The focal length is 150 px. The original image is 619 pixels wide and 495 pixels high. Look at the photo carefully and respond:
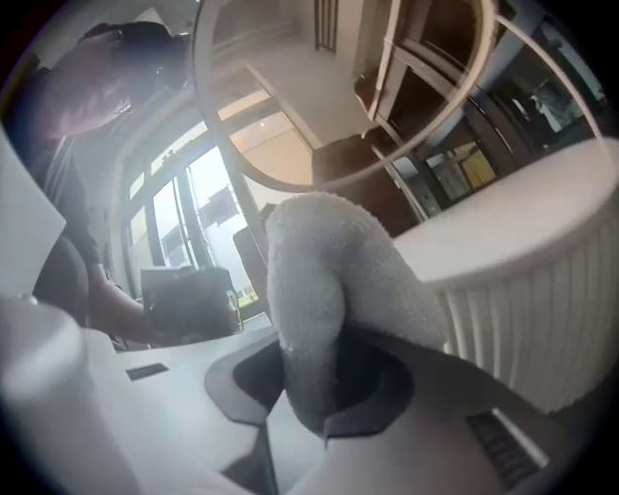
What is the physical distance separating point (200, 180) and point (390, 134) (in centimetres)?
231.8

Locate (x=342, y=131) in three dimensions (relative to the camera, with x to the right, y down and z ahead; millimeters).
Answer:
(363, -1268, 1392)

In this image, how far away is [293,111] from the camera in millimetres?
1500

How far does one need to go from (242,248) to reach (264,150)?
1854mm

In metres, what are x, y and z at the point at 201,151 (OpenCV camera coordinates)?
(-1.630, -1.460, 1.763)

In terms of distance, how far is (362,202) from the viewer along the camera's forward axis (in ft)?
1.858

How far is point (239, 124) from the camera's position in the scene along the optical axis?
1.792m

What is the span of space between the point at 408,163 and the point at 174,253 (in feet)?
9.443

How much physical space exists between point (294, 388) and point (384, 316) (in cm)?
7.2

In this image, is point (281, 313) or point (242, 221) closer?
point (281, 313)

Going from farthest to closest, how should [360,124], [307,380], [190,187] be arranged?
1. [190,187]
2. [360,124]
3. [307,380]

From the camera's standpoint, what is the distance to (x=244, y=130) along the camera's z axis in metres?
1.849

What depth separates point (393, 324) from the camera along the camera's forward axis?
0.241 ft

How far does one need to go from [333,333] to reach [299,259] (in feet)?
0.147

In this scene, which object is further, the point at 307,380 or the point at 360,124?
the point at 360,124

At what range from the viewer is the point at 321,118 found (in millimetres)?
1422

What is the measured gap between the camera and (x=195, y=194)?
1.745 metres

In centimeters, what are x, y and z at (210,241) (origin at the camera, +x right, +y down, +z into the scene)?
(-122.1, -8.3, 166.2)

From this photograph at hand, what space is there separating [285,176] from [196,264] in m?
1.548

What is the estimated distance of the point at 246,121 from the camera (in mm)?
1793

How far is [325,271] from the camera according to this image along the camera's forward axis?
77 mm

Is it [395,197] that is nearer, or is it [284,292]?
[284,292]

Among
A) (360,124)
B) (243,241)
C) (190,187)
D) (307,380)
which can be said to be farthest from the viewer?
(190,187)
